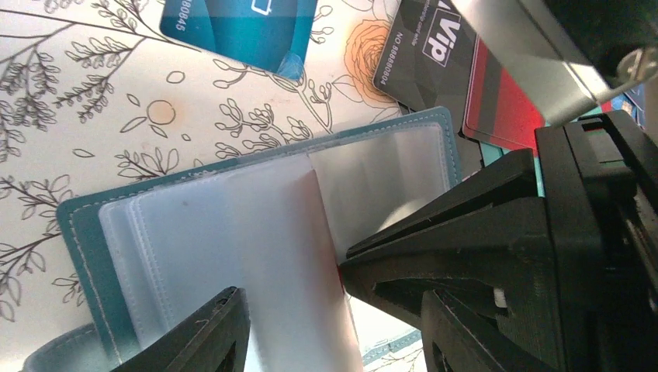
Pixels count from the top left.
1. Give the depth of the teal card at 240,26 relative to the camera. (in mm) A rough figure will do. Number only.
129
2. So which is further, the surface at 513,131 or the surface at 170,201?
surface at 513,131
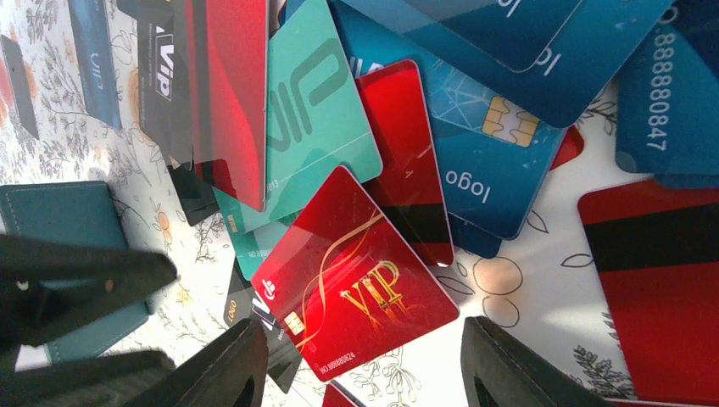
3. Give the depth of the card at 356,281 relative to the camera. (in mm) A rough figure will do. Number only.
119
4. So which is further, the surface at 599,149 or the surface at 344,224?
surface at 344,224
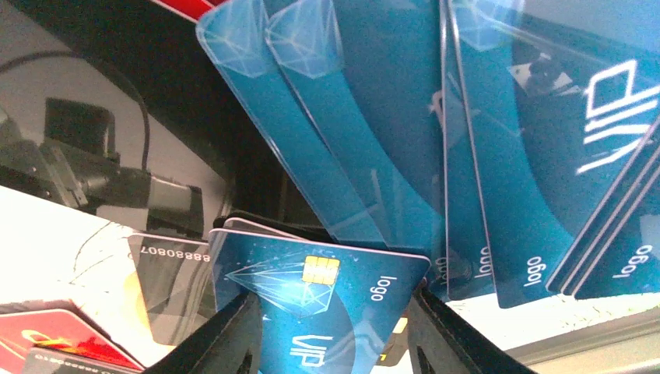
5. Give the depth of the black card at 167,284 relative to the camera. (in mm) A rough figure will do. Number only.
91
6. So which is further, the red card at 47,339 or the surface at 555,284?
red card at 47,339
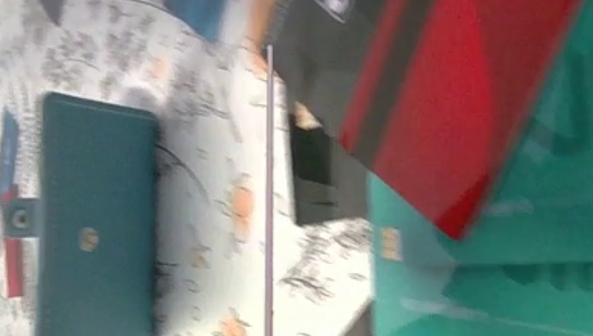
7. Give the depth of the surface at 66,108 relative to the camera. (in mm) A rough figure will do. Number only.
233
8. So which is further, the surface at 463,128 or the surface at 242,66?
surface at 242,66
